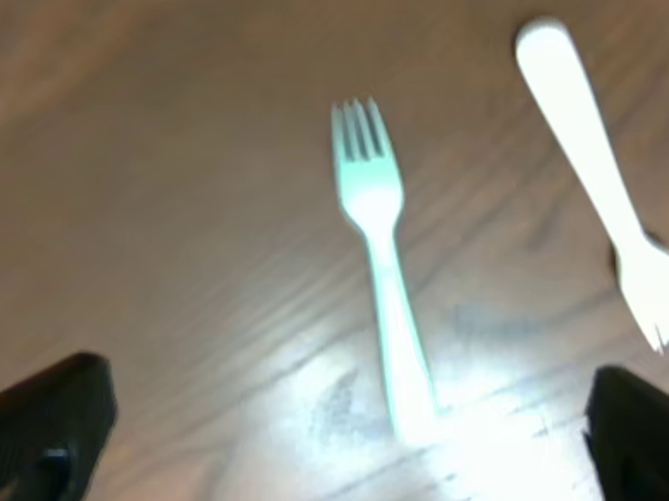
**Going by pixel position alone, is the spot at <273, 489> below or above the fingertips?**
below

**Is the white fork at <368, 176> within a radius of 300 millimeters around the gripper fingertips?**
yes

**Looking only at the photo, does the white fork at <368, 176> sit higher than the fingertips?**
yes

